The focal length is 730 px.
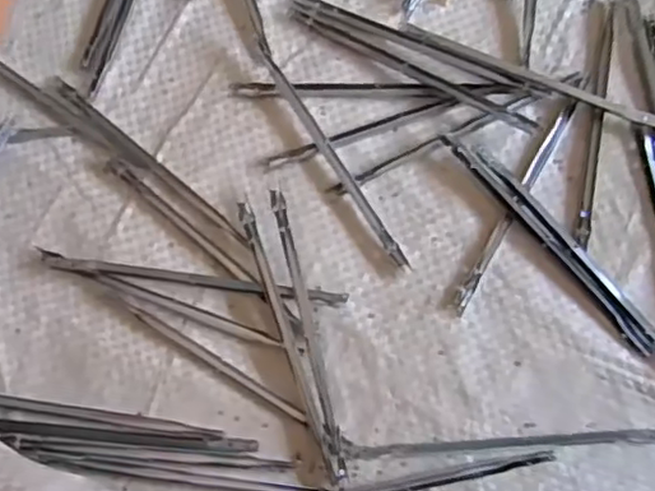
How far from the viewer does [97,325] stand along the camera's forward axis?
1.058ft

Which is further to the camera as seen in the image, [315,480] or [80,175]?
[80,175]

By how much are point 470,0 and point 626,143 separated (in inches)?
4.01

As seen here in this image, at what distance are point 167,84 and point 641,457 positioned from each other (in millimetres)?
271

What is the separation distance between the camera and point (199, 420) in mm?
310

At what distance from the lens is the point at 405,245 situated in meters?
0.33

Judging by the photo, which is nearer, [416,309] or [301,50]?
[416,309]

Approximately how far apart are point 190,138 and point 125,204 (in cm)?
4.3

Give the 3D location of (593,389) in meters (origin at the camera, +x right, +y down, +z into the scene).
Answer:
(0.113, 0.061, 0.311)

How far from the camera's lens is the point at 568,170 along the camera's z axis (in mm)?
336

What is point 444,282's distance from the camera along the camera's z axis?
0.32m

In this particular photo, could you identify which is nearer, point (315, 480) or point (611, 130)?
point (315, 480)

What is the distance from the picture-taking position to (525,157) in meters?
0.34

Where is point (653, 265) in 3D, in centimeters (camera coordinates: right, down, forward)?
(14.4, 0.9, 32.2)

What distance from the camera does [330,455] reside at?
30.0 cm

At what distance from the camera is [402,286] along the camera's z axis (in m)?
0.32

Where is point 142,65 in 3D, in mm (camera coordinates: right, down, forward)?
(-90, -87, 355)

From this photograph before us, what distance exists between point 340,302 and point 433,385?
0.175 ft

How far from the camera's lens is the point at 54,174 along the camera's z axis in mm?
341

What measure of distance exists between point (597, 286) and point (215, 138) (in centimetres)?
18.4

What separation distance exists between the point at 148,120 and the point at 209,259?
0.07 meters
